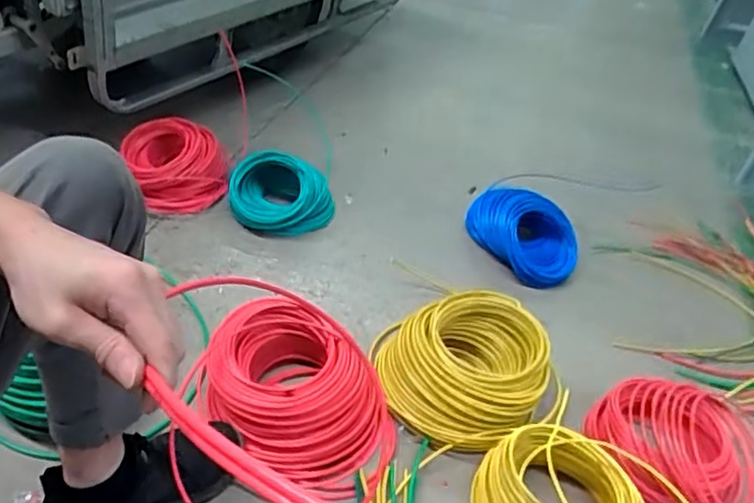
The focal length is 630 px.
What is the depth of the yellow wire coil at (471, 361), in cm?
97.3
